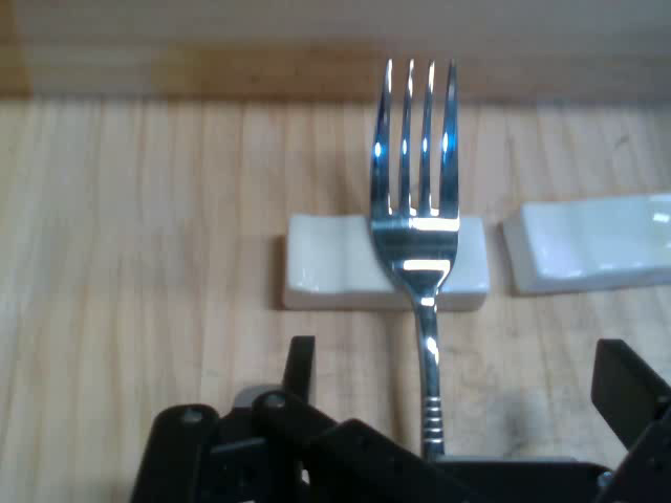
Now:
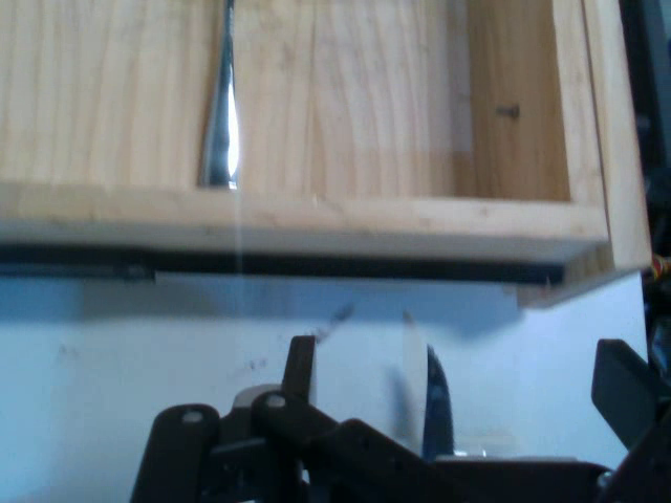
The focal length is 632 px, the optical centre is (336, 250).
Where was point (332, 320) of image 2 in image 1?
out of view
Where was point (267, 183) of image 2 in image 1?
out of view
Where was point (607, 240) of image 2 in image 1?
out of view
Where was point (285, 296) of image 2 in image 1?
out of view
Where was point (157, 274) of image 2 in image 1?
out of view
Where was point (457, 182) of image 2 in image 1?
out of view
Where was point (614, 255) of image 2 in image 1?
out of view
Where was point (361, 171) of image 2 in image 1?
out of view
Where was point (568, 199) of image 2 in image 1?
out of view
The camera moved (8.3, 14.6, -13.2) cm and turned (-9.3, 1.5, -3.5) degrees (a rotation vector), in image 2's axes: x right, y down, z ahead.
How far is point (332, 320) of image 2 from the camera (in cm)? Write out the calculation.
Match in image 1: out of view, so can't triangulate
Depth by eye ≈ 33.0 cm
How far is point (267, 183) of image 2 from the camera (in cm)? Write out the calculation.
Match in image 1: out of view, so can't triangulate
Depth by eye ≈ 34.3 cm
